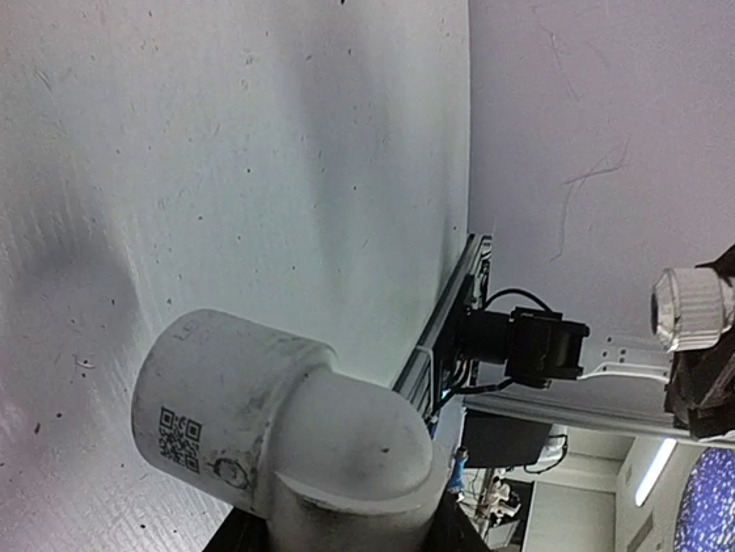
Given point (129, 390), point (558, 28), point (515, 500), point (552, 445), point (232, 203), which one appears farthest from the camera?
point (515, 500)

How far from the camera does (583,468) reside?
518.9 centimetres

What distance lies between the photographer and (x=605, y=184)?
0.556 m

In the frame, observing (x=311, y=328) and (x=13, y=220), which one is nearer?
(x=13, y=220)

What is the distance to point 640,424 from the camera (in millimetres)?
663

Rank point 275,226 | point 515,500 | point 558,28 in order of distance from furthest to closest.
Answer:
1. point 515,500
2. point 558,28
3. point 275,226

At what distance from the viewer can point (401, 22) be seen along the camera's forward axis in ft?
0.906

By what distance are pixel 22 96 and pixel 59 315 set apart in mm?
50

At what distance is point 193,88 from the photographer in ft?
0.385

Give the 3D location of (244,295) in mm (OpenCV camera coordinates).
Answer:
(-45, 7, 158)

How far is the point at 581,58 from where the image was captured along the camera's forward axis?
49.6 cm

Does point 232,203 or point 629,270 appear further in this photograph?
point 629,270

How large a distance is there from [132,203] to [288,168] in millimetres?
80

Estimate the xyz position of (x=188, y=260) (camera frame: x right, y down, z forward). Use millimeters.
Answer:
(-54, -5, 128)

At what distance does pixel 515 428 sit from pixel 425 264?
3.780 ft

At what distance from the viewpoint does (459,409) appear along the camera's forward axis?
74.3 cm

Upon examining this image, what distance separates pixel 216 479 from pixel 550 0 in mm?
626

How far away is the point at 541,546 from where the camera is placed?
449.6 cm

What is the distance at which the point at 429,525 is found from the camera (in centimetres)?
6.9

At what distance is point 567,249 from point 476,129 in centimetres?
22.1

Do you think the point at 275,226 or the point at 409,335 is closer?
the point at 275,226

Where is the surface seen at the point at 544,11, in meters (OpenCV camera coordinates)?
(0.234, -0.345, 0.484)

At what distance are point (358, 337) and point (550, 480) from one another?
626.8 cm
